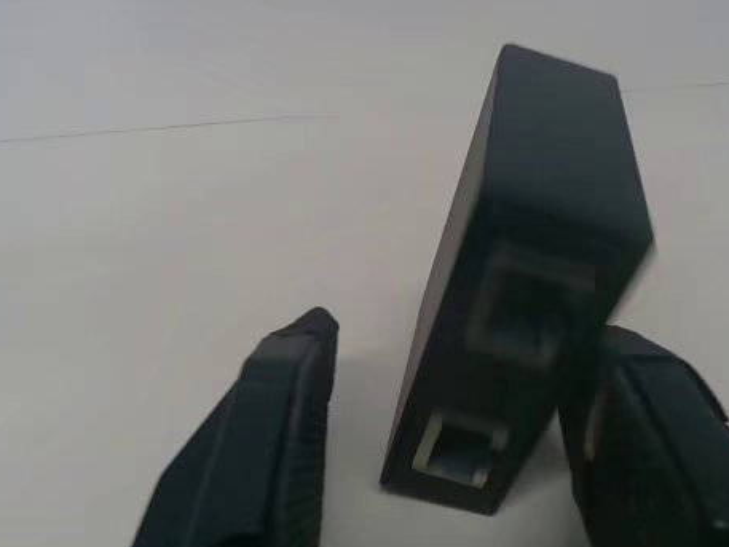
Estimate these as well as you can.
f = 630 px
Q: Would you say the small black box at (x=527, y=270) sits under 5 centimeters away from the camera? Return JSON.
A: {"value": false}
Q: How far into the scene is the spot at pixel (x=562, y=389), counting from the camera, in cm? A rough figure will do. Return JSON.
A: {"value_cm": 8}
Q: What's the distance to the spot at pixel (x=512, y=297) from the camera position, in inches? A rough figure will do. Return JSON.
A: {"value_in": 3}
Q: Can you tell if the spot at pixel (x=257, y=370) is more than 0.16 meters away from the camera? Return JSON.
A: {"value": false}
